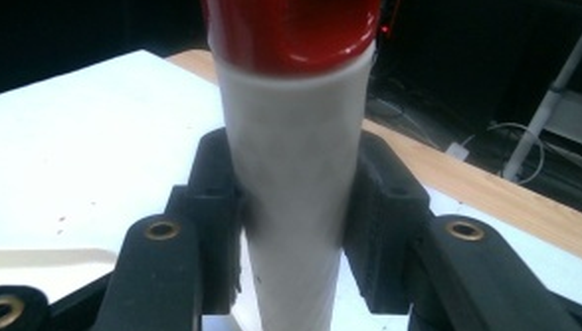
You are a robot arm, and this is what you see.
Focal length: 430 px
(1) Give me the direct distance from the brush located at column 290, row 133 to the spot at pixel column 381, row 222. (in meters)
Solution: 0.023 meters
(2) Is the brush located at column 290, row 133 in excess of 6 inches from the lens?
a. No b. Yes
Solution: a
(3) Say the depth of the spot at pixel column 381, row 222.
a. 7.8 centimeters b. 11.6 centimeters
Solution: a
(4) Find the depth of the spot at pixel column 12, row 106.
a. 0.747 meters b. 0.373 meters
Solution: b
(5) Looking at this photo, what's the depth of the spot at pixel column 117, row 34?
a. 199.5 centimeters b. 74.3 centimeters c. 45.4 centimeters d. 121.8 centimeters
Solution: d
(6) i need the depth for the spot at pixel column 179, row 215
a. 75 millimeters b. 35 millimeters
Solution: a
